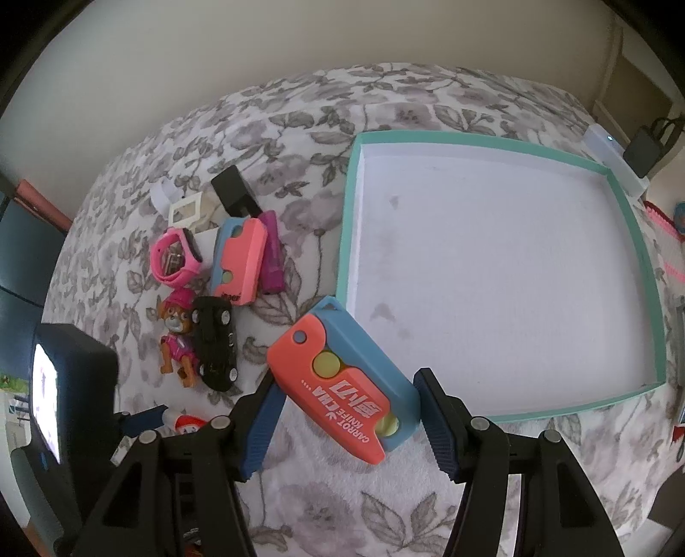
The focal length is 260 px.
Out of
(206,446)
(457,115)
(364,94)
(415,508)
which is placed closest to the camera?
(206,446)

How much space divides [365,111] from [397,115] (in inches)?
1.49

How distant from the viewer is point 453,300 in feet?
0.572

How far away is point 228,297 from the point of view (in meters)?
0.190

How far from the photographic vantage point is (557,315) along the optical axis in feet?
0.504

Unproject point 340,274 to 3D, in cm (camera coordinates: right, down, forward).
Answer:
(-0.4, -1.8, 16.6)

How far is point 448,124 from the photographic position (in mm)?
231

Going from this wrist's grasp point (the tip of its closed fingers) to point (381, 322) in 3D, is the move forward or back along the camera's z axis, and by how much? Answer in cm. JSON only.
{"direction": "forward", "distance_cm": 5.1}

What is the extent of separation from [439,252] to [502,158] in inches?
5.25

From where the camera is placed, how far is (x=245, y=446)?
0.067 m

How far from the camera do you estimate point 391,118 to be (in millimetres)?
245

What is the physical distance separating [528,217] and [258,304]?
0.795 feet

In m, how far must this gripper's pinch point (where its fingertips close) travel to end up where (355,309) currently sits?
0.065

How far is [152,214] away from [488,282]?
16.41 inches

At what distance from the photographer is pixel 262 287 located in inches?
7.91

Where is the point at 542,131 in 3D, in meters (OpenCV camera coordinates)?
(0.245, -0.214, 0.209)

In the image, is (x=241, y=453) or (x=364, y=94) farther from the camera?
(x=364, y=94)

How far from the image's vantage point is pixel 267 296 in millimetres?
207

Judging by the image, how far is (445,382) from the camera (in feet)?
0.522

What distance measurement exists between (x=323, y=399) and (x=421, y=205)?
173 mm

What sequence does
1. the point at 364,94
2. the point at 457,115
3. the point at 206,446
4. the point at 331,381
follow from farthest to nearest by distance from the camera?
the point at 364,94
the point at 457,115
the point at 331,381
the point at 206,446

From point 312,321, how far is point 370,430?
4.9 cm

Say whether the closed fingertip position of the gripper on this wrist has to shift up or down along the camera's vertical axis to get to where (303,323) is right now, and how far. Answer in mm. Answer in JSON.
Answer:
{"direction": "up", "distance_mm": 29}

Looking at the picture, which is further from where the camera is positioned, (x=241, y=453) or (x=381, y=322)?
(x=381, y=322)

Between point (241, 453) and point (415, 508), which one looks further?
point (415, 508)

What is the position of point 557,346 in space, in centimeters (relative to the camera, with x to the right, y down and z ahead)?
(15.5, 3.3, 14.7)

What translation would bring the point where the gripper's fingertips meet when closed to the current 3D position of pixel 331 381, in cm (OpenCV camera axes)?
(-0.7, -0.7, -3.4)
